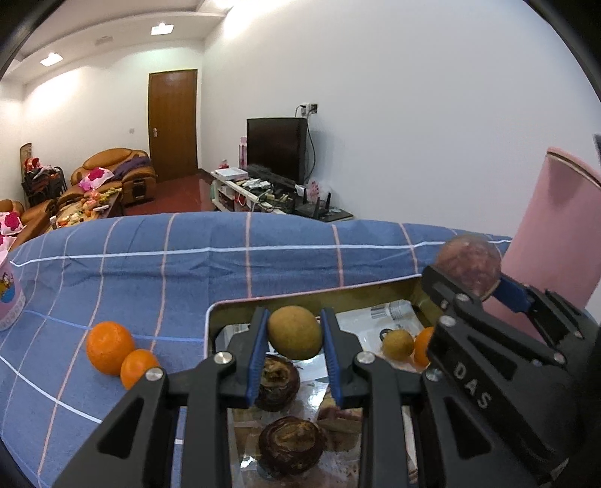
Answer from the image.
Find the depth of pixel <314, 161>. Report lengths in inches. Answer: Around 57.5 in.
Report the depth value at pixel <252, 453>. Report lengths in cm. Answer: Around 10.3 cm.
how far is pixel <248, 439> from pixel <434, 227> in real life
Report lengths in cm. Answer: It's about 30.3 cm.
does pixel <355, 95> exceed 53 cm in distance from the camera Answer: yes
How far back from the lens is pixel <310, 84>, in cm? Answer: Roughly 125.4 cm.
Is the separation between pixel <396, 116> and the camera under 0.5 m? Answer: no
